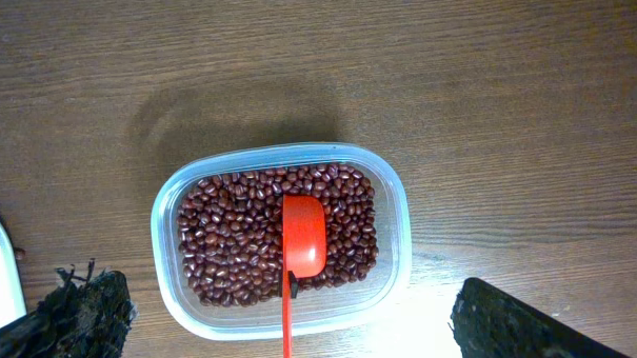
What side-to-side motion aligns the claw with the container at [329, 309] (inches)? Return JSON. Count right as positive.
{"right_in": 0.8}
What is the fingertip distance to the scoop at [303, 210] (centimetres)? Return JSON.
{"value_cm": 13.0}
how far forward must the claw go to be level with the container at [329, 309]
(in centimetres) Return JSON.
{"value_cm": 9.5}
